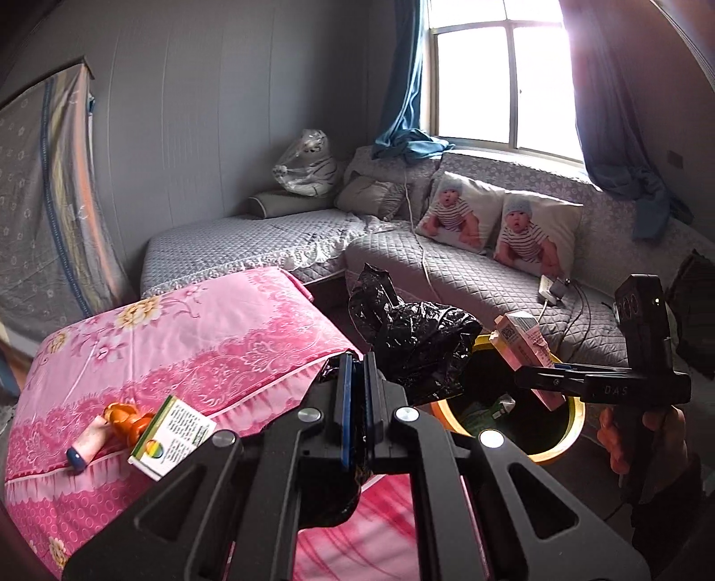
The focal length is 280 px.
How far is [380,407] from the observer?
83mm

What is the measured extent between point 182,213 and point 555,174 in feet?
7.475

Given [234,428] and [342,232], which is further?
[342,232]

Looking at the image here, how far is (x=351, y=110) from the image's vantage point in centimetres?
207.9

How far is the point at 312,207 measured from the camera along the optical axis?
187.6cm

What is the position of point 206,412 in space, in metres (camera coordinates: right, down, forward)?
(-0.194, 0.156, 0.290)

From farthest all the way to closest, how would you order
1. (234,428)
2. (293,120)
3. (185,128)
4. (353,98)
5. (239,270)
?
(353,98), (293,120), (185,128), (239,270), (234,428)

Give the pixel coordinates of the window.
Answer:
[496, 76]

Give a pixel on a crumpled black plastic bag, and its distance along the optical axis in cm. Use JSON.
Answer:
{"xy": [416, 344], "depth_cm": 13.7}

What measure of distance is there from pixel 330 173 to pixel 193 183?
1.012m

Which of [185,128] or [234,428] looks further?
[185,128]

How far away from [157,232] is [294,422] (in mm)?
1995

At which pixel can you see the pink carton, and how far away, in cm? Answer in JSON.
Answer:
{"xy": [525, 353], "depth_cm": 19.8}

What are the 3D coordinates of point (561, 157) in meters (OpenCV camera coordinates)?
(1.332, -0.871, 1.264)

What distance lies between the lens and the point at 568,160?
1.233 m

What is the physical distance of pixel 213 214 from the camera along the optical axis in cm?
172.5

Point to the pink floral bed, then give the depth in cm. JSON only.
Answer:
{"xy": [179, 344], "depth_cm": 39.6}

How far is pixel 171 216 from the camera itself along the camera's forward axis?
4.973 feet

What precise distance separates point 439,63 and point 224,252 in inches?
85.80

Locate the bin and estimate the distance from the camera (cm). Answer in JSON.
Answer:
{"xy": [568, 429], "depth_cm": 28.3}

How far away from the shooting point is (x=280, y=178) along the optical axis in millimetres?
1705

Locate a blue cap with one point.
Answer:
[76,459]

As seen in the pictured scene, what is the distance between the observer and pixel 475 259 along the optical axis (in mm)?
1119
